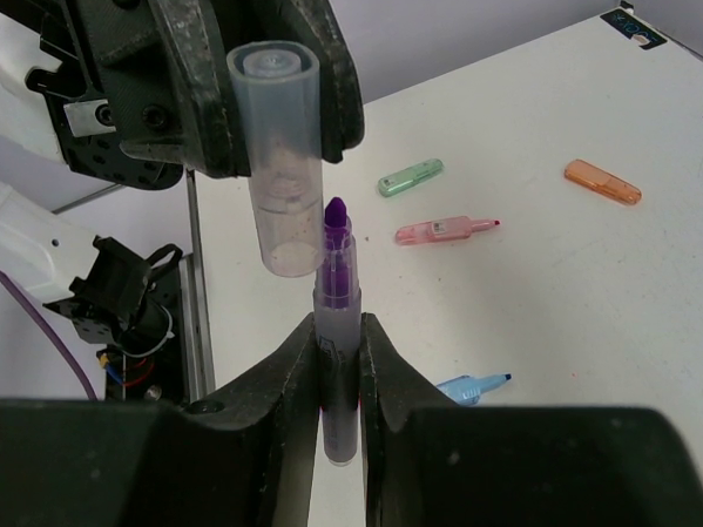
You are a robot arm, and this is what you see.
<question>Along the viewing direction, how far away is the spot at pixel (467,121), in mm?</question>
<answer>629</answer>
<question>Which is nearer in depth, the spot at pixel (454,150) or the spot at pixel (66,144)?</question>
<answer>spot at pixel (66,144)</answer>
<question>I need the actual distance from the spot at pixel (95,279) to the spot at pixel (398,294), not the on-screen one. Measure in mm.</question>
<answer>296</answer>
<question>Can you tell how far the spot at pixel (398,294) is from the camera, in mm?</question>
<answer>499</answer>
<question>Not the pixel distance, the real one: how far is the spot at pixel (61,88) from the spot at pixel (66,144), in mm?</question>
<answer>34</answer>
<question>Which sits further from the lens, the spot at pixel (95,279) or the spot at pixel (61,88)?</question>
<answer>spot at pixel (95,279)</answer>
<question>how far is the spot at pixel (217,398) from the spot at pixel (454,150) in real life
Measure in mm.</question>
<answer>572</answer>
